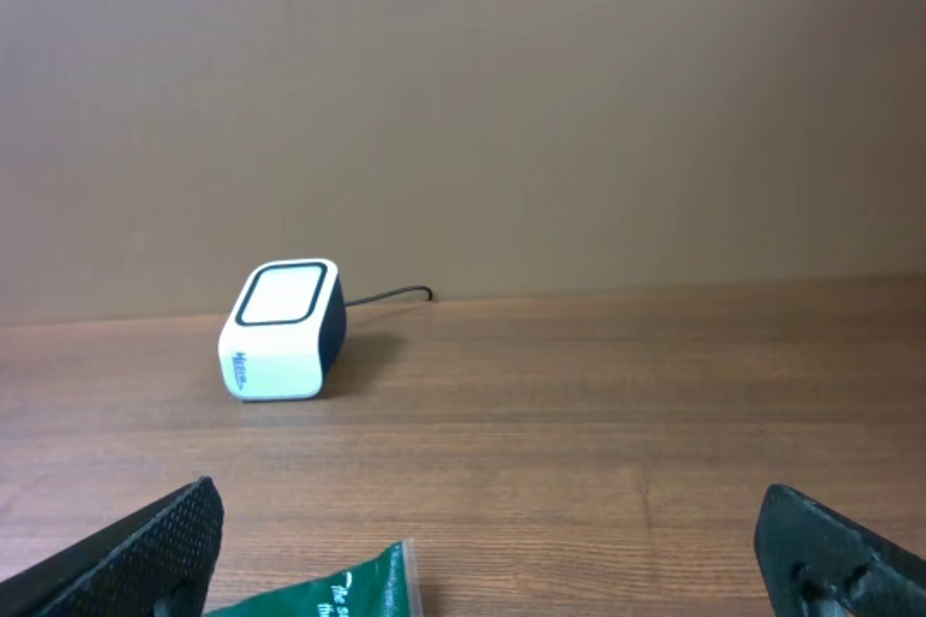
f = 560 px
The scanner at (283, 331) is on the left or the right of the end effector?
left
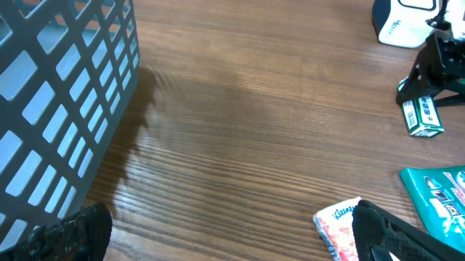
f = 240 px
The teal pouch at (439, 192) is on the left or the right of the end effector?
right
